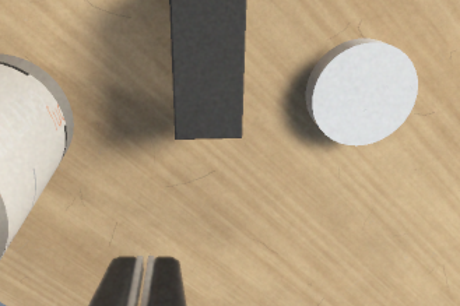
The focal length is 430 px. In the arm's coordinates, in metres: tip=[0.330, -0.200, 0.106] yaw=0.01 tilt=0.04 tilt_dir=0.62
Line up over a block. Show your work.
Block: pixel (207, 51)
Going straight down, the gripper lands at: (167, 89)
Gap right in the picture ≈ 0.018 m
Gap up in the picture ≈ 0.027 m
Picture right, in the arm's axes = (cos(yaw), sin(yaw)) = (cos(0.01), sin(0.01)) = (1.000, 0.010)
Picture up, in the arm's axes = (-sin(yaw), cos(yaw)) = (-0.010, 1.000)
Move = gap right × picture right + gap up × picture up = 0.018 × (1.000, 0.010) + 0.027 × (-0.010, 1.000) = (0.018, 0.027) m
Target = tip + move = (0.330, -0.200) + (0.018, 0.027) = (0.348, -0.173) m
Length of the move = √(0.018² + 0.027²) = 0.032 m
Lined up before moving (within 0.02 m)? 0.032 ≥ 0.02, so no
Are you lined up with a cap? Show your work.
Cap: pixel (361, 91)
Going straight down, the gripper lands at: (167, 89)
Gap right in the picture ≈ 0.094 m
Gap up in the picture ≈ 0.002 m
Picture right, in the arm's axes = (cos(yaw), sin(yaw)) = (cos(0.01), sin(0.01)) = (1.000, 0.010)
Picture up, in the arm's axes = (-sin(yaw), cos(yaw)) = (-0.010, 1.000)
Move = gap right × picture right + gap up × picture up = 0.094 × (1.000, 0.010) + 0.002 × (-0.010, 1.000) = (0.094, 0.003) m
Target = tip + move = (0.330, -0.200) + (0.094, 0.003) = (0.424, -0.197) m
Length of the move = √(0.094² + 0.003²) = 0.094 m
Lined up (within 0.02 m)? 0.094 ≥ 0.02, so no
